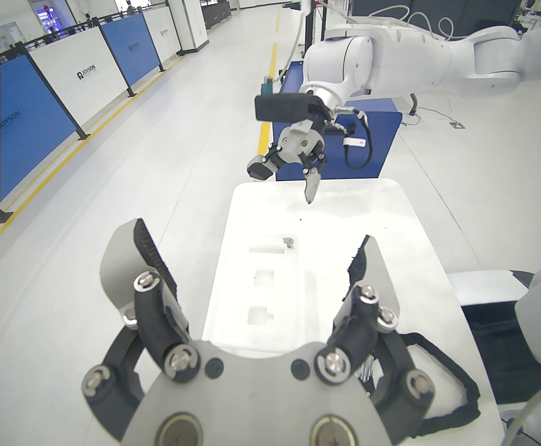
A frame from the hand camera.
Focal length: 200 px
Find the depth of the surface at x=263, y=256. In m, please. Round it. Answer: 0.54
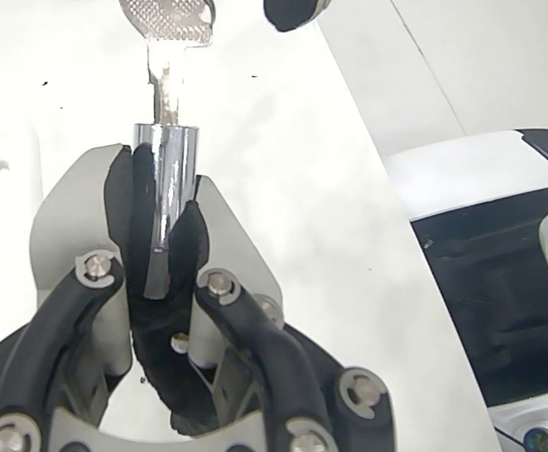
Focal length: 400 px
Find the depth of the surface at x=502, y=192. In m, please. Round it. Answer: 0.82
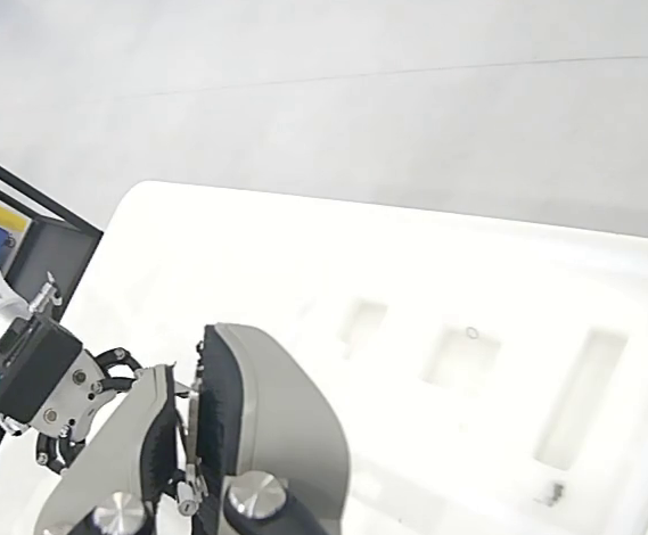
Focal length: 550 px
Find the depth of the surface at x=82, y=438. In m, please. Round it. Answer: 0.39
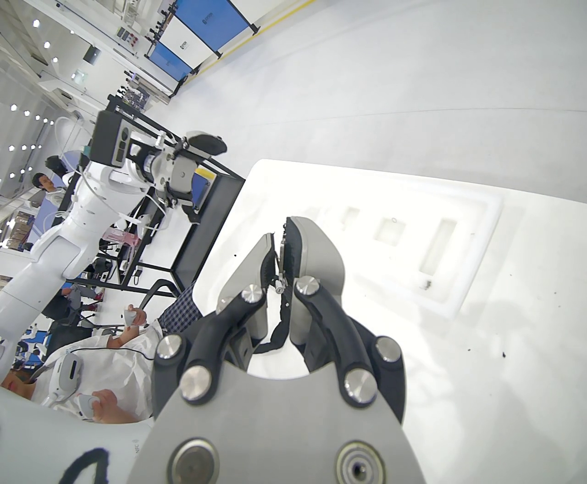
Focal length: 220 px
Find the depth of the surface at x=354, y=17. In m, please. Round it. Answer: 1.81
